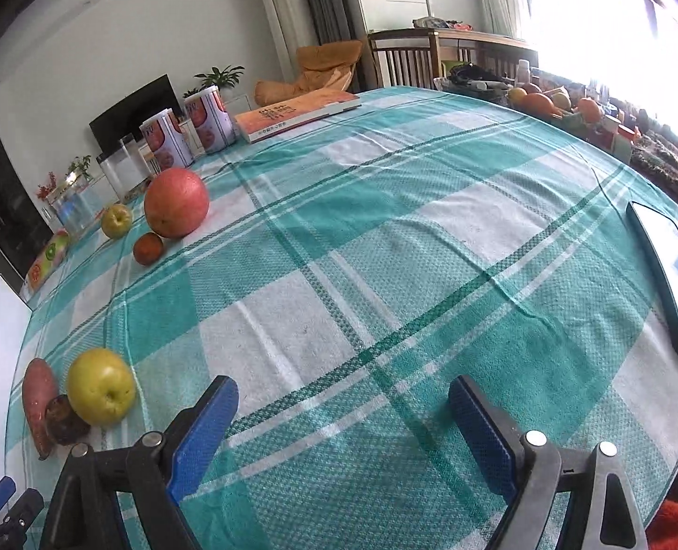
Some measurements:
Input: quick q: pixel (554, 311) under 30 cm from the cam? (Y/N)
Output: Y.
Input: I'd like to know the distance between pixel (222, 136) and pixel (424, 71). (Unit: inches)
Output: I'd say 73.9 in.
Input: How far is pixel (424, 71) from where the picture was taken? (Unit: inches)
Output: Maybe 63.5 in.
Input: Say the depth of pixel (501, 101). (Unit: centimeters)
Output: I'd say 53.9 cm.
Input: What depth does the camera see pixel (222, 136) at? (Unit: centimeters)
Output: Looks like 43.0 cm.
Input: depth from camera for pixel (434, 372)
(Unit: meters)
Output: Depth: 0.120 m.
